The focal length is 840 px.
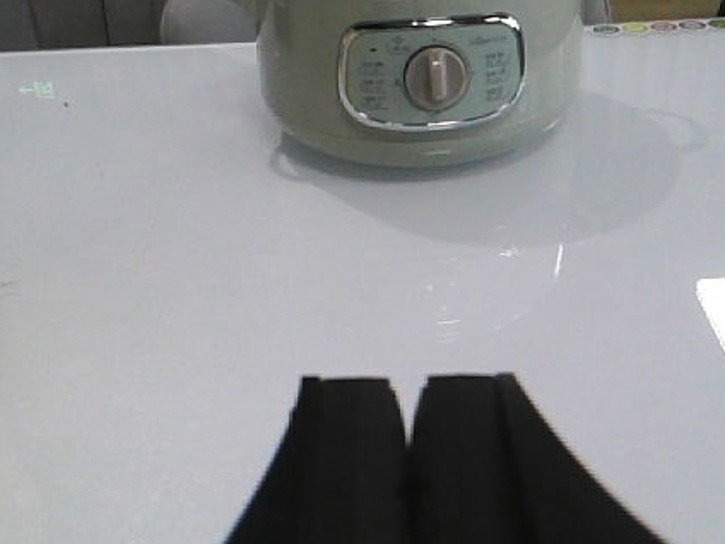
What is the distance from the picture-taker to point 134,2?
4.684 ft

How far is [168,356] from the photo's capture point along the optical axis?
457mm

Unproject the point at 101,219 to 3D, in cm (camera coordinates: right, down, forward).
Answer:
(-17.5, -3.6, 57.5)

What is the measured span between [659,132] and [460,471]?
0.589 m

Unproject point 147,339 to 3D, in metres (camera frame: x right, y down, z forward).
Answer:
(-0.117, 0.036, 0.470)

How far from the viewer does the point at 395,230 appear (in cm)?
54.2

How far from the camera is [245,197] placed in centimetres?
58.7

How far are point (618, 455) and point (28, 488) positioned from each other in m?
0.263

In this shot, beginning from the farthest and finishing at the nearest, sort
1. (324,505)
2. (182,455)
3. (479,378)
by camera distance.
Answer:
(182,455)
(479,378)
(324,505)

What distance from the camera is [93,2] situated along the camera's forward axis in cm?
146.5

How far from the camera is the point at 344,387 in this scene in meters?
0.112

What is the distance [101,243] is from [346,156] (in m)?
0.170

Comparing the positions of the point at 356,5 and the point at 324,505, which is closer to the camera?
the point at 324,505

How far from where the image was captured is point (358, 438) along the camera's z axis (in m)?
0.102

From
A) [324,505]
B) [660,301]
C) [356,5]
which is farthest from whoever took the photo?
[356,5]

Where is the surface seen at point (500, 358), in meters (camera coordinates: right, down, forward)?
(0.071, 0.044, 0.434)

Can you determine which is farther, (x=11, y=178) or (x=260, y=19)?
(x=11, y=178)

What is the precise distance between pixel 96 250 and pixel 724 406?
1.237 ft

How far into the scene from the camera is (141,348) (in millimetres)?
465

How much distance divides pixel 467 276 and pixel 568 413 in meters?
0.119

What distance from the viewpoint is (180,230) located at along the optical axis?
559mm

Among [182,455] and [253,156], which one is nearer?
[182,455]

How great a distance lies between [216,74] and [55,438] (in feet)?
1.443
